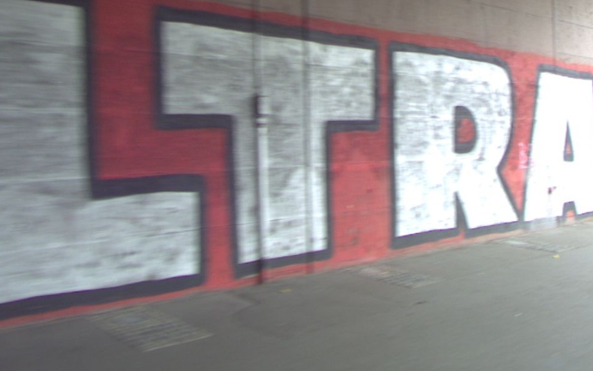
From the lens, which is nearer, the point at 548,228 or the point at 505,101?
the point at 505,101

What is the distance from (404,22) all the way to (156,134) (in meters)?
3.47

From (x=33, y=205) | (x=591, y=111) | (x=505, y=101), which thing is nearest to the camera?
(x=33, y=205)

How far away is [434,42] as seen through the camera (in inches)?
304

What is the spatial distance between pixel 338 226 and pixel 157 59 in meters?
2.63

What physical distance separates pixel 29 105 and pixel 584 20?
9.00m

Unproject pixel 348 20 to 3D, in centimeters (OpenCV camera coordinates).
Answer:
(57, -172, 685)

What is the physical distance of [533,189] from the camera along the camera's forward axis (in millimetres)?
9379

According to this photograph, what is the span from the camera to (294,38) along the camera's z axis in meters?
6.36

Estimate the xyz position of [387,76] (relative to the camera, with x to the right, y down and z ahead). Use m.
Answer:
(1.05, -1.20, 7.29)

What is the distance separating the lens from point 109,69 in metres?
5.12

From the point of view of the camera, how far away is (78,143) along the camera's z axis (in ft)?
16.4

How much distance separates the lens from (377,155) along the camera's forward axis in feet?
23.5

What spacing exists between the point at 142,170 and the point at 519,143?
5.82 m

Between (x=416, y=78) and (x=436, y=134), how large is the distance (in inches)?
28.8

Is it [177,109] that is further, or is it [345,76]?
[345,76]

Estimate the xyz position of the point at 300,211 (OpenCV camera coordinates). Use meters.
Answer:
(0.04, 0.25, 6.49)

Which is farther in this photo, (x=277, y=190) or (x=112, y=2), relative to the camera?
(x=277, y=190)

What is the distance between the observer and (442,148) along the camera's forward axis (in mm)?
7976

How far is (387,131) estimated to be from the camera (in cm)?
726

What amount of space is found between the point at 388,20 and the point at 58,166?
4068 millimetres

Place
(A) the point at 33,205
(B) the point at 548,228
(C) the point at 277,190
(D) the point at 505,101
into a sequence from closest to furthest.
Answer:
(A) the point at 33,205, (C) the point at 277,190, (D) the point at 505,101, (B) the point at 548,228

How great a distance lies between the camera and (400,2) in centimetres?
739
